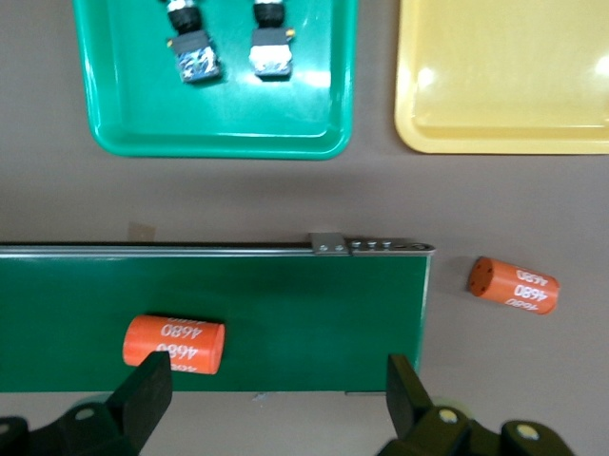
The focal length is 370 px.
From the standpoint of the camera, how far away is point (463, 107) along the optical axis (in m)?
0.370

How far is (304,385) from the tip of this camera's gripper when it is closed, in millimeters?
236

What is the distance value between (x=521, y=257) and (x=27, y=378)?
1.790 feet

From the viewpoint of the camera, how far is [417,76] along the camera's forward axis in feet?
1.185

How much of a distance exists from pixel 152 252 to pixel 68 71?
0.199m

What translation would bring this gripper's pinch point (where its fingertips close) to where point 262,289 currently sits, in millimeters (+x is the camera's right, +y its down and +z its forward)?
(-32, -3, 186)

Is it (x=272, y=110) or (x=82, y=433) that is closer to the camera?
(x=82, y=433)

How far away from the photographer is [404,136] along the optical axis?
0.353 metres

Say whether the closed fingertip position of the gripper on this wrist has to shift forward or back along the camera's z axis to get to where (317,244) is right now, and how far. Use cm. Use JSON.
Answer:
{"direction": "forward", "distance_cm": 20.0}

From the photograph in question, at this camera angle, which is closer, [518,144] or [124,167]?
[518,144]

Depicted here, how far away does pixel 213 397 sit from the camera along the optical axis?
463 mm

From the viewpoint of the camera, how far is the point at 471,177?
39.0 centimetres

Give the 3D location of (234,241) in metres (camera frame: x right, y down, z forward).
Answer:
(-0.080, 0.014, 0.408)

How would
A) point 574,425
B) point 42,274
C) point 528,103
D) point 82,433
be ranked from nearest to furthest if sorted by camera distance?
point 82,433 < point 42,274 < point 528,103 < point 574,425

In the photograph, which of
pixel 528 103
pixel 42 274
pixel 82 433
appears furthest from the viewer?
pixel 528 103

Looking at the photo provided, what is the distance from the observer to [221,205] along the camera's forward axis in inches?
15.60

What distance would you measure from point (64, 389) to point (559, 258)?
0.557 metres

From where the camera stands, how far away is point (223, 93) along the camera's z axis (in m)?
0.366

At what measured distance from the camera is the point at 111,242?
1.335 ft

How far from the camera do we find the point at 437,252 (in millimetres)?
413

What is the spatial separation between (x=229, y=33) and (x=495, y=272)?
360 millimetres

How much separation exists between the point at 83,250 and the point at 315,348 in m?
0.242

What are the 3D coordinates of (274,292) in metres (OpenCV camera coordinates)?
(-0.031, 0.060, 0.350)

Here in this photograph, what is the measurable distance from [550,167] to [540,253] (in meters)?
0.097

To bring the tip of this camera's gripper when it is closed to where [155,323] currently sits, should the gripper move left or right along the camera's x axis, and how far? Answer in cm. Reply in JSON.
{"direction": "left", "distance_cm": 12.8}

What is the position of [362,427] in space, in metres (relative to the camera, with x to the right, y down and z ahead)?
(0.072, 0.258, 0.477)

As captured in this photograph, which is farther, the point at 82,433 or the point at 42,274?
the point at 42,274
